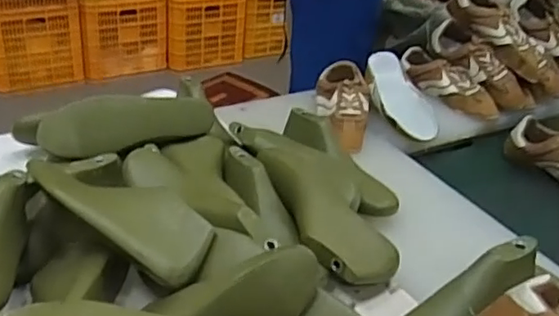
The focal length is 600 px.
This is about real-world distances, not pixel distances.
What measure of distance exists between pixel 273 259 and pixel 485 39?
2.762ft

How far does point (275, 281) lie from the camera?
568mm

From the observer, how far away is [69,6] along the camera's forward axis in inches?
108.12

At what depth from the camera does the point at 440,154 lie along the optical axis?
3.907 feet

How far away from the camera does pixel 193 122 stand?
2.885 feet

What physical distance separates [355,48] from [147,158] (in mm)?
960

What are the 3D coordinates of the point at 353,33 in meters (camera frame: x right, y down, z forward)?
(0.194, -0.324, 1.578)

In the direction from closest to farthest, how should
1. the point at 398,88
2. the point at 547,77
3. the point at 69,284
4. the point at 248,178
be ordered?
the point at 69,284, the point at 248,178, the point at 398,88, the point at 547,77

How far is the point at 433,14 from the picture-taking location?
5.379 ft

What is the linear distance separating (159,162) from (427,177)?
0.46 m

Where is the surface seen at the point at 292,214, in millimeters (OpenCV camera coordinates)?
(16, 73, 772)

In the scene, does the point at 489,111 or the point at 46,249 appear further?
the point at 489,111

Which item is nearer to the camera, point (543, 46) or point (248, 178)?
point (248, 178)

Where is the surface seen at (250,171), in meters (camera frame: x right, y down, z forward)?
(-0.038, 0.018, 0.796)

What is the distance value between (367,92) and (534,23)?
45.5 cm

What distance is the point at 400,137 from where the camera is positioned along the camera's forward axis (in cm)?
108.1

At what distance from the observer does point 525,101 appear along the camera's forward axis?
1221 mm

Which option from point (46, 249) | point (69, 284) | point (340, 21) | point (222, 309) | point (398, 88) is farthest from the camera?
point (340, 21)

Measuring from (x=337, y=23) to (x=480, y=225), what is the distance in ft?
2.66

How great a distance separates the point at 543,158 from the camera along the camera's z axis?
43.05 inches

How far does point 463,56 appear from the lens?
1.24 meters

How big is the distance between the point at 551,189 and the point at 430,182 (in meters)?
0.26
